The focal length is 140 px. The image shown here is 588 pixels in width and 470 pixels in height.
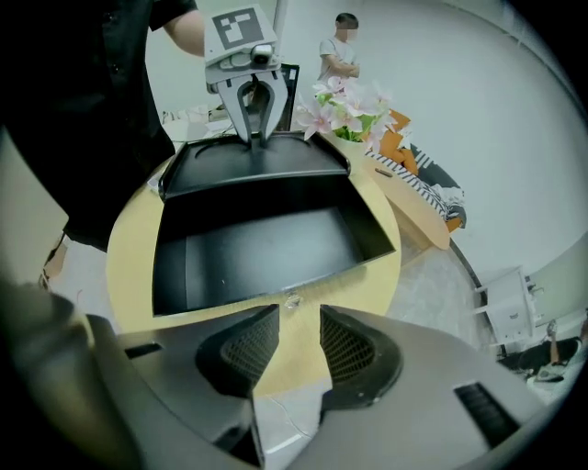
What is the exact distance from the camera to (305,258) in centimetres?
19.0

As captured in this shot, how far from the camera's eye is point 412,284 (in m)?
0.986

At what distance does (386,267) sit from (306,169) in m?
0.193

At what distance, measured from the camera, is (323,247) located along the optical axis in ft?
0.661

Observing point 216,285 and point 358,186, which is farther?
point 358,186

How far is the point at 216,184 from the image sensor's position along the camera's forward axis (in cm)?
14.1

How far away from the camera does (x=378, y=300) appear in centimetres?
17.0

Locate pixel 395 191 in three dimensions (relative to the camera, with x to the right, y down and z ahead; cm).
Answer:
(71.2, -32.0, 84.0)

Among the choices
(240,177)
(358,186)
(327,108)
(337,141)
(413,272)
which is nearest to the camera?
(240,177)

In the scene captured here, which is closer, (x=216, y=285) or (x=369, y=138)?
(x=216, y=285)

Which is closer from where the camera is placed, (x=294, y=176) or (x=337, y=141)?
(x=294, y=176)

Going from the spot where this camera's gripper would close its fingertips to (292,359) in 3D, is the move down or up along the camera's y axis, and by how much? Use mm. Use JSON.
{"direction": "down", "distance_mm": 85}

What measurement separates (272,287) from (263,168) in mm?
151

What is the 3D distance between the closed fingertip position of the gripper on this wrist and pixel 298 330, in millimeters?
69

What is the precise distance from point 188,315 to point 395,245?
13.22 inches

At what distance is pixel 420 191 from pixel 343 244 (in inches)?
62.39

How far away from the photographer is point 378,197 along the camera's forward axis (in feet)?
0.918

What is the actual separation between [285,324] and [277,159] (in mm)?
213

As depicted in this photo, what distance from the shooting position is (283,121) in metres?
1.363

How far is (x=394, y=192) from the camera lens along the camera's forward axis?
83.0 cm

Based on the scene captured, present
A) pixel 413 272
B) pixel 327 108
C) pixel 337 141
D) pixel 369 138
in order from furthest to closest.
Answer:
pixel 413 272
pixel 337 141
pixel 369 138
pixel 327 108

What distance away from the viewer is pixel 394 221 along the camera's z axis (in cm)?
24.8

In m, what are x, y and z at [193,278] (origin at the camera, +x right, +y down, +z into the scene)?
(-0.138, 0.057, 0.159)

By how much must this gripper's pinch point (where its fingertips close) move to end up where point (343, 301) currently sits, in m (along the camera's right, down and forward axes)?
(0.069, 0.033, 0.061)

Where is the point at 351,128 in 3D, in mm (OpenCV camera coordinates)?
(86, -165, 174)

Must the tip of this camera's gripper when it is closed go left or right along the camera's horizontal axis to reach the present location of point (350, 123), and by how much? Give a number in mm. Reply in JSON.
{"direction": "right", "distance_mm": 91}

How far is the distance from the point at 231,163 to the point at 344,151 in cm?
22.6
